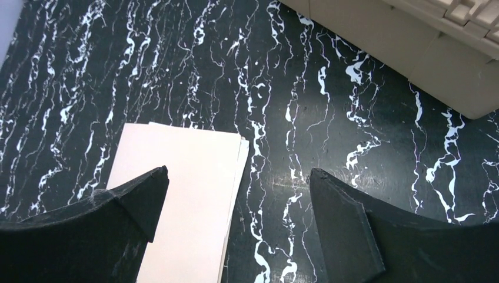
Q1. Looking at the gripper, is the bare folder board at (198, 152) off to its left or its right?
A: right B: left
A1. B

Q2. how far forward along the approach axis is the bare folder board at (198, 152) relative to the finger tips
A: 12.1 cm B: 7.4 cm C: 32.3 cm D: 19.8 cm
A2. D

